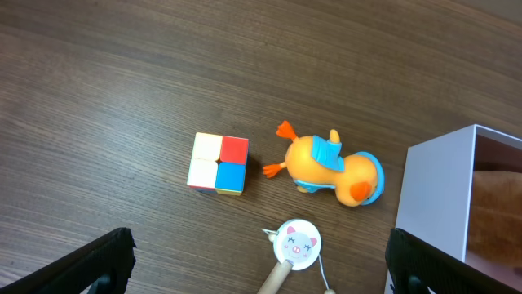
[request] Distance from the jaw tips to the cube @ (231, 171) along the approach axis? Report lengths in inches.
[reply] Around 5.3 inches
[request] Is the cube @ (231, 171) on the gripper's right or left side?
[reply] Left
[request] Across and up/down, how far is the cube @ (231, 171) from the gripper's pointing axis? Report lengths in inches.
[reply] Left by 1.0 inches and down by 2.0 inches
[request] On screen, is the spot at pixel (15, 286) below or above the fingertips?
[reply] Below
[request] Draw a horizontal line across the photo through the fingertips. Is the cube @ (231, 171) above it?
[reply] Yes
